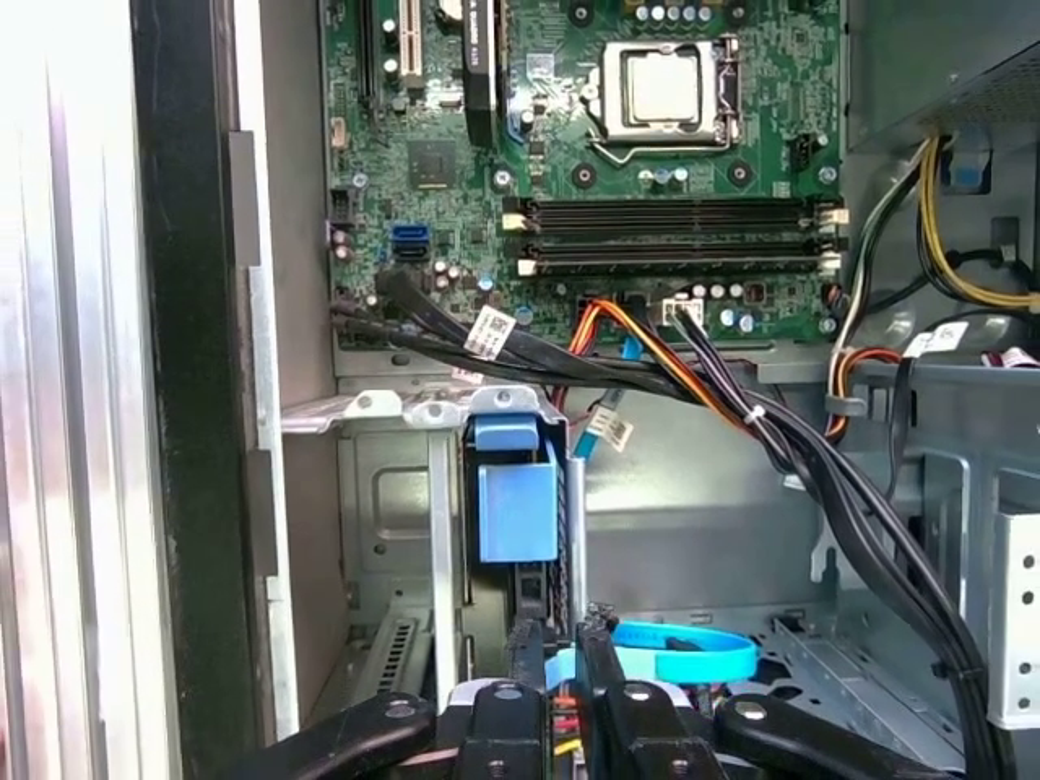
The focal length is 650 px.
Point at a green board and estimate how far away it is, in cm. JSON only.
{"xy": [788, 47], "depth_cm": 30.4}
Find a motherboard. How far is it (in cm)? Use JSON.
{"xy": [540, 155], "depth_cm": 30.1}
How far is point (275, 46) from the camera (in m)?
0.23
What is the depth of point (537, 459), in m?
0.17
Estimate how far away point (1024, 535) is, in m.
0.17
